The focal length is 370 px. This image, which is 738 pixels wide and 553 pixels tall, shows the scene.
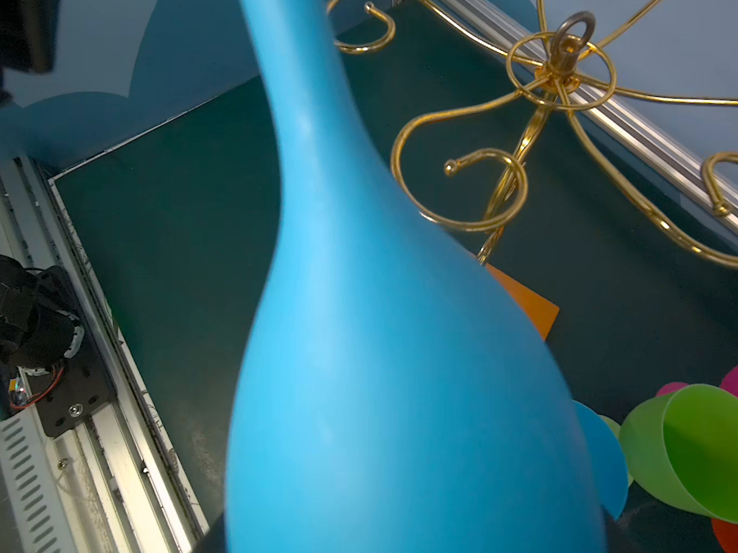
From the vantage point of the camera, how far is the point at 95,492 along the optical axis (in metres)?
0.421

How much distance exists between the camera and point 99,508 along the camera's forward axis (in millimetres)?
415

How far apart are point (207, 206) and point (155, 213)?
73 mm

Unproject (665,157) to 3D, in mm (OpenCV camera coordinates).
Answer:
(413, -155, 469)

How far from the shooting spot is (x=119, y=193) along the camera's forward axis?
0.580m

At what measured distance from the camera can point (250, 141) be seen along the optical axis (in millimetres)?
604

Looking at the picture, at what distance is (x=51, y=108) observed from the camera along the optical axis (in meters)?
0.599

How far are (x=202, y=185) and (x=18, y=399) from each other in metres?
0.320

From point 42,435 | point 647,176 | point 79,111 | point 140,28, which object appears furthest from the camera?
point 79,111

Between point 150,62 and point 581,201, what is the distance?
27.95 inches

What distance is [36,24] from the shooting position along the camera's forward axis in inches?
3.45

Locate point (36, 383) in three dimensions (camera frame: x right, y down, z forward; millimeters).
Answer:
(-376, 114, 462)

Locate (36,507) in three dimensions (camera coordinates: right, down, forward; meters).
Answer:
(-0.336, 0.220, 0.417)

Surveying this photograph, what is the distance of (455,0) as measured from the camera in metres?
0.621

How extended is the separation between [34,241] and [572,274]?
0.740 metres

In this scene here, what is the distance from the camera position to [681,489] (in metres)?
0.240

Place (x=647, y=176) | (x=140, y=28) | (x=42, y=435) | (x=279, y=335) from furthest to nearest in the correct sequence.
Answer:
(x=140, y=28) → (x=647, y=176) → (x=42, y=435) → (x=279, y=335)

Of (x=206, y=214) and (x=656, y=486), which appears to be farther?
(x=206, y=214)

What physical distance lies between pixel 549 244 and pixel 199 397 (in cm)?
48.5

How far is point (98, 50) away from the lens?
57.7cm

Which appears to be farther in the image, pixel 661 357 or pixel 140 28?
pixel 140 28

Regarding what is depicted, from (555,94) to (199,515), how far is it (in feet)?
0.702

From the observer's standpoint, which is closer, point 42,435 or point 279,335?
point 279,335
